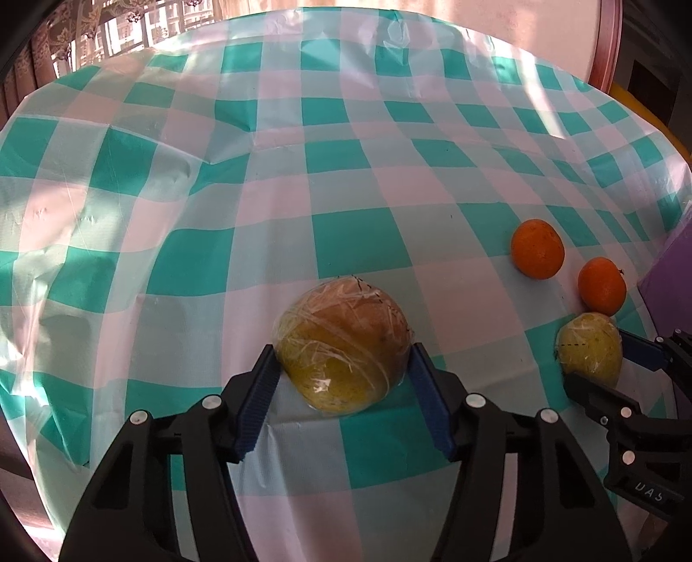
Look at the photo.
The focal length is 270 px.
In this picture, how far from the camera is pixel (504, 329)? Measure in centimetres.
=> It's about 13.2 centimetres away.
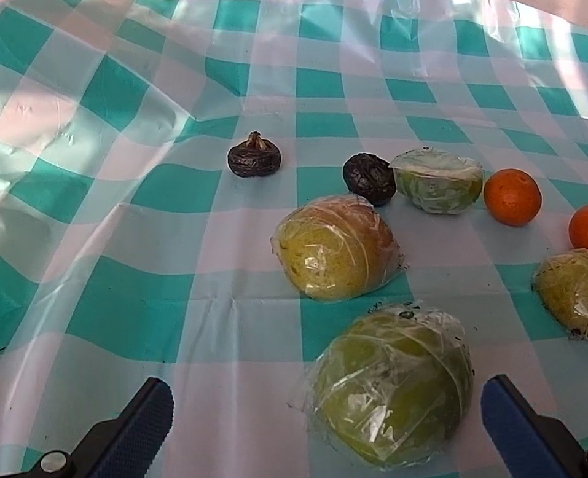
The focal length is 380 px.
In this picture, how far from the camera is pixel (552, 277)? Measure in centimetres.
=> It's about 17.0 centimetres away.
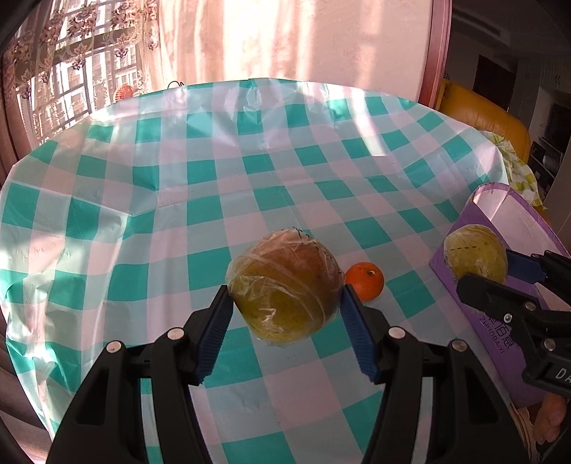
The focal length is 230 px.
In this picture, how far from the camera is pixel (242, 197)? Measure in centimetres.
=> It's about 36.3 centimetres away.
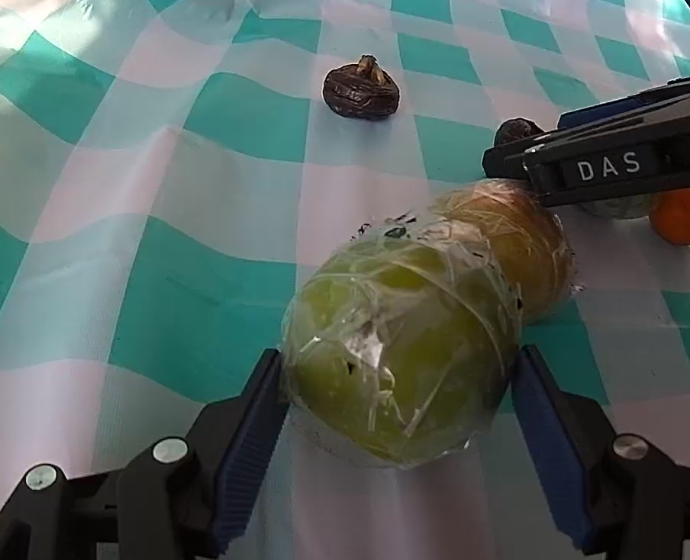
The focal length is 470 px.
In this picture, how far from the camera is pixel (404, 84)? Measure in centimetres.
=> It's about 26.7 centimetres away.
